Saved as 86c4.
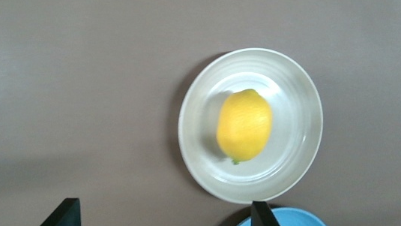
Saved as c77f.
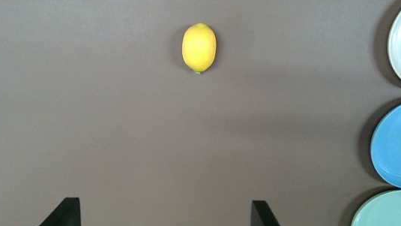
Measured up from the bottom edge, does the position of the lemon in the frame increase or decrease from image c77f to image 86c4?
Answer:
Decrease
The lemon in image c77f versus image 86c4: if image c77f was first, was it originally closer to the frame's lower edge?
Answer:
No
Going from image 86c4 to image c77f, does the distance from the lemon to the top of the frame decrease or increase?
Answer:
Decrease
